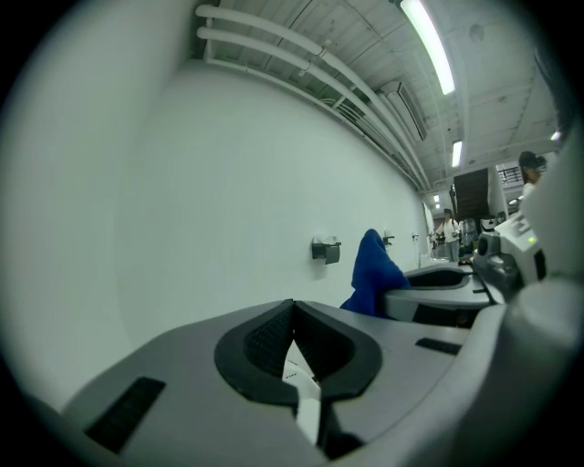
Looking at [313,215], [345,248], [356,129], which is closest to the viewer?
[313,215]

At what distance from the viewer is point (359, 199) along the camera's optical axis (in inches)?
47.67

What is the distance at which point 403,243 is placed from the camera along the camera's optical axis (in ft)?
6.132

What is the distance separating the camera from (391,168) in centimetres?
197.5

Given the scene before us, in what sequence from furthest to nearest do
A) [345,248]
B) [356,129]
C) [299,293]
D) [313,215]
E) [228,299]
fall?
[356,129]
[345,248]
[313,215]
[299,293]
[228,299]

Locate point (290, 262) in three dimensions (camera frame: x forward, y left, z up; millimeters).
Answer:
(742, 6, -158)

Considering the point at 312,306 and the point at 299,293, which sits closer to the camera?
the point at 312,306

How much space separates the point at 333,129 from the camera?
1.157 meters

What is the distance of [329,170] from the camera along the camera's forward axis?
3.341 feet

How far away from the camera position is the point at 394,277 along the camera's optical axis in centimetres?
10.6

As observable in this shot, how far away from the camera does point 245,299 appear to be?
58.9 centimetres

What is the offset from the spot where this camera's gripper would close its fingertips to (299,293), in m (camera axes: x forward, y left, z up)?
(0.639, -0.038, -0.289)

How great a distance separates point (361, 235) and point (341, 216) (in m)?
0.313

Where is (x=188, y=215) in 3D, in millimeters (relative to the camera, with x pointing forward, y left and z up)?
(498, 433, 74)

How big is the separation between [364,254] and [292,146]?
0.945m

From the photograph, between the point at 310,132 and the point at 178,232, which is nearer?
the point at 178,232

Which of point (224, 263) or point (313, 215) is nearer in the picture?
point (224, 263)

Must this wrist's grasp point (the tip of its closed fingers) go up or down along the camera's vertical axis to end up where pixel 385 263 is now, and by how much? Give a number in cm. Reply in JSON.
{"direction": "up", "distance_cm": 2.5}

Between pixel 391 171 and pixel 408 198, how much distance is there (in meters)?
0.963

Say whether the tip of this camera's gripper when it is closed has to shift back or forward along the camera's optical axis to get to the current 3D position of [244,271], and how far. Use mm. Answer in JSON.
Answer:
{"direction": "forward", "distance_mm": 494}

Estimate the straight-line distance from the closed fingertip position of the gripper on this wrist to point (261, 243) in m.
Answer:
0.576

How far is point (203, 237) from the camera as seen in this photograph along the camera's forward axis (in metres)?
0.527

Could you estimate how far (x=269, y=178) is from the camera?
72.7 cm

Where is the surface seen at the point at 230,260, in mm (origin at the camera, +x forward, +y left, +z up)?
(578, 273, -121)

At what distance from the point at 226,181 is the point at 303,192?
453 mm

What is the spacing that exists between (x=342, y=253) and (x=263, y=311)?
0.989 m

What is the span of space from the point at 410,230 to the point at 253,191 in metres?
2.904
